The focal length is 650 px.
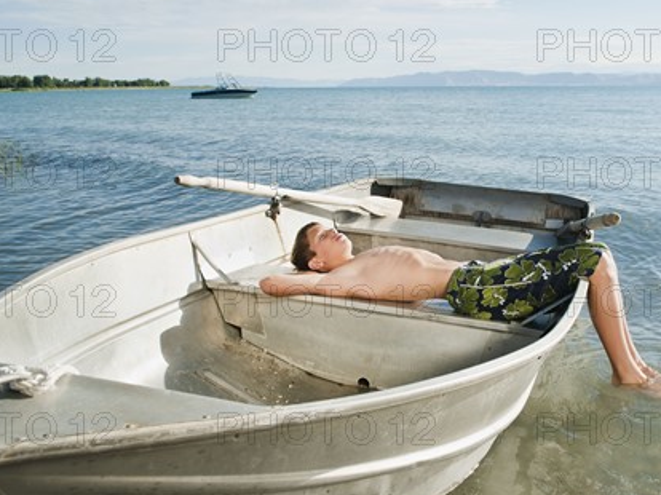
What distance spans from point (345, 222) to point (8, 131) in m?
32.1

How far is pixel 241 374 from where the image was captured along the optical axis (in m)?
4.27

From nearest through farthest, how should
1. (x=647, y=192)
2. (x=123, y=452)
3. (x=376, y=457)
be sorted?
1. (x=123, y=452)
2. (x=376, y=457)
3. (x=647, y=192)

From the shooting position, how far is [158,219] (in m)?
12.1

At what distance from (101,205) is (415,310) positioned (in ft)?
35.4

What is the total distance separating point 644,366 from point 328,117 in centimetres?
4426

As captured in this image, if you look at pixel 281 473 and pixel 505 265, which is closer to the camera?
pixel 281 473

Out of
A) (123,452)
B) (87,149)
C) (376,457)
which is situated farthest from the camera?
(87,149)

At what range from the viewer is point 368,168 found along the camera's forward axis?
20298mm

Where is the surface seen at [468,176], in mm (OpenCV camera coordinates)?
(3921, -2012, 18119)

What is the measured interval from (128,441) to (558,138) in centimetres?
3118

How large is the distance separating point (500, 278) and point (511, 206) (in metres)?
3.12

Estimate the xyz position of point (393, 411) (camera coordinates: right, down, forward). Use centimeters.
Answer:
(26, 67, 261)

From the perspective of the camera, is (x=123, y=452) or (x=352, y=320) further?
(x=352, y=320)

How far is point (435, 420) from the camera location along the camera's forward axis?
2.86 m

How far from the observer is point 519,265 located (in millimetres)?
4151

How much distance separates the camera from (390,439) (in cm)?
277

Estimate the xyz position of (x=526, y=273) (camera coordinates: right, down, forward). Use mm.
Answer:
(1267, 171, 4106)

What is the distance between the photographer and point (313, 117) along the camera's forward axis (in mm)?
48516

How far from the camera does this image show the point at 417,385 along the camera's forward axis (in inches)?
103

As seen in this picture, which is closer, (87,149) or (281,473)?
(281,473)

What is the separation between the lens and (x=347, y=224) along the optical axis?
624cm

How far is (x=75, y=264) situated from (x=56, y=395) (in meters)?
1.51
